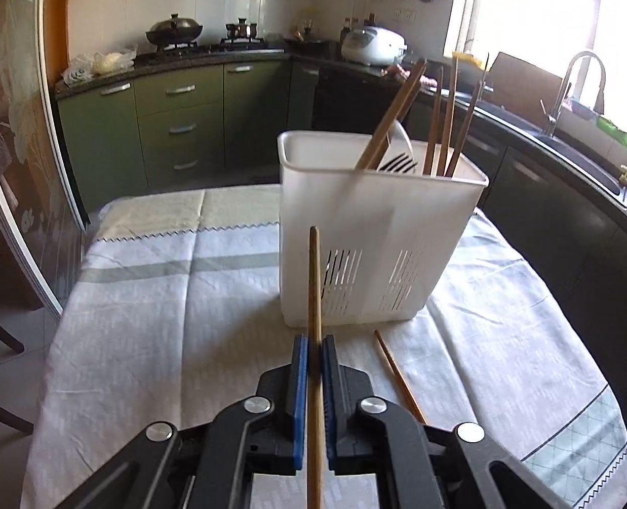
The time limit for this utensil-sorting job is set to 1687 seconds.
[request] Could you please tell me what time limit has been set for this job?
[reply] The time limit for this job is 1687 seconds.
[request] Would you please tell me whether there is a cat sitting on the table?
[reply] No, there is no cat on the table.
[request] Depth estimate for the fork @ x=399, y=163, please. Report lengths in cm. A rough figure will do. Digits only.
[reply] 22
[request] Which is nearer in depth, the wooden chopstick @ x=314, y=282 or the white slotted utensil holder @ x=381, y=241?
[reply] wooden chopstick
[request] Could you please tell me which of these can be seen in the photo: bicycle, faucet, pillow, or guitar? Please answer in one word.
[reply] Faucet
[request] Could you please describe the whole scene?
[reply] A black gripper with blue inner pads holds a wooden chopstick above a cloth-covered table in a kitchen. A white slotted container holding chopsticks and a fork stands on the table, and another stick lies on the cloth nearby. Behind it are green cabinets, a stove with cookware, and a sink by a bright window.
